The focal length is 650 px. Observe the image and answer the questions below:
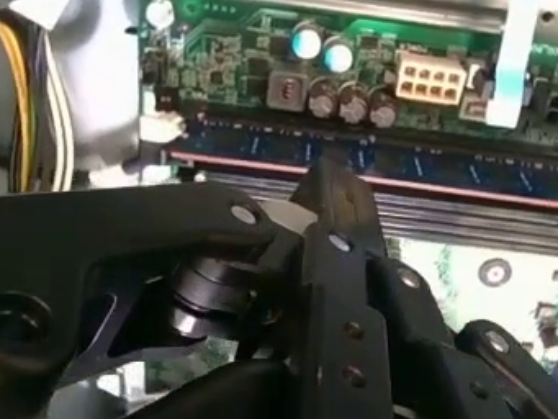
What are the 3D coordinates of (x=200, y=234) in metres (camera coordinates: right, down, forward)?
(-0.012, 0.004, 0.100)

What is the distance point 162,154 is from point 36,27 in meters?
0.053

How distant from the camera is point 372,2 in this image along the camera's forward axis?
7.47 inches

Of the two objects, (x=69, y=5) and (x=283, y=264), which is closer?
(x=283, y=264)

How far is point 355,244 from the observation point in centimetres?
12.4

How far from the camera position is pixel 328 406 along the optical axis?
7.3 cm

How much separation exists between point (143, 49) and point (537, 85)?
118mm

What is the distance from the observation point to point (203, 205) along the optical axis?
4.24 inches

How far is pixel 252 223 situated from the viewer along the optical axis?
111 mm

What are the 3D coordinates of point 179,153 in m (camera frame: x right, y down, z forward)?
(-0.027, -0.015, 0.179)

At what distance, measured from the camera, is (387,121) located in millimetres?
187

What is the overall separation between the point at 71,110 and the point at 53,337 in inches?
6.22

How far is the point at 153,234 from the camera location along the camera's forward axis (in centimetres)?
9.4

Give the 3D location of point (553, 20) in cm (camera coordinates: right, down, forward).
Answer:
(8.3, -5.7, 19.1)

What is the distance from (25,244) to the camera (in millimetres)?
80

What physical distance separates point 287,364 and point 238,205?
0.114 feet

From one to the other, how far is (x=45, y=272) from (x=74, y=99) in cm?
14.7

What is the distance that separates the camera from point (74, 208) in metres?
0.091

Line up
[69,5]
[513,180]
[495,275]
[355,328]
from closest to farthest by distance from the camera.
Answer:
1. [355,328]
2. [513,180]
3. [69,5]
4. [495,275]

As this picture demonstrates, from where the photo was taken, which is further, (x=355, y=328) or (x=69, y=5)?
(x=69, y=5)

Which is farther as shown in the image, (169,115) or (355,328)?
(169,115)

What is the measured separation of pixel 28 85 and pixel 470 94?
0.135 meters

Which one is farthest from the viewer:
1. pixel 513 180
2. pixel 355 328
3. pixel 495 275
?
pixel 495 275
